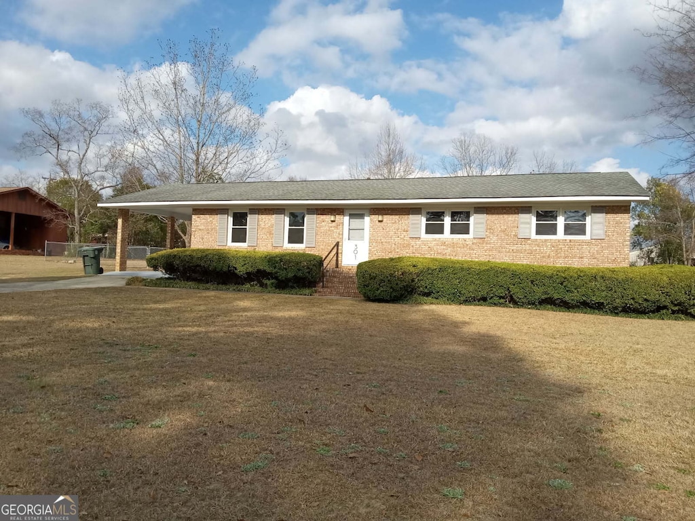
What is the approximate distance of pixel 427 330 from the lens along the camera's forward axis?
339 inches

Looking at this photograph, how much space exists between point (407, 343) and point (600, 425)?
3572 mm

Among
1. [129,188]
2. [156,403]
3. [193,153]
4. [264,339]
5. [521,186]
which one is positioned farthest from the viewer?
[129,188]

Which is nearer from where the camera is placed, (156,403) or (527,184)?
(156,403)

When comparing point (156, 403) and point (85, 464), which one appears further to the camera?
point (156, 403)

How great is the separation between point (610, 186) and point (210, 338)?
41.1ft

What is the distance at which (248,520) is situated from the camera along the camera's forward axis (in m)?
2.37

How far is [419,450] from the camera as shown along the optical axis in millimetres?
3291

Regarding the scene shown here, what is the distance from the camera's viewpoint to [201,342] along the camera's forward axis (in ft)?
22.0

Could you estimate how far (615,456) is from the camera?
331 centimetres

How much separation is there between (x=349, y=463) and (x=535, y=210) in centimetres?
1333

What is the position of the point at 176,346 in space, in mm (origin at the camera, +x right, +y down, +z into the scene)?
(-2213, 1122, 6320)

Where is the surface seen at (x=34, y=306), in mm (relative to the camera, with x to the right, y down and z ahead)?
(-5994, 890, 9328)

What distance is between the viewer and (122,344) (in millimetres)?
6270

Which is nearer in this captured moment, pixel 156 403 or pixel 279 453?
pixel 279 453

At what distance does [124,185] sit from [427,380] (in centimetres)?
3403

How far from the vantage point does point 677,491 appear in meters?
2.81

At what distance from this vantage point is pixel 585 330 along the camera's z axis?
365 inches

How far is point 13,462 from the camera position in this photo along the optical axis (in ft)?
9.31

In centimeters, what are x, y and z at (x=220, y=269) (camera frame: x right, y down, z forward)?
(-392, 28, 1502)

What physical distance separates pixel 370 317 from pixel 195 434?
6850mm

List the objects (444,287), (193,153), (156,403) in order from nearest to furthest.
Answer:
(156,403), (444,287), (193,153)

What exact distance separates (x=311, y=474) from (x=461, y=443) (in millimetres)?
1164
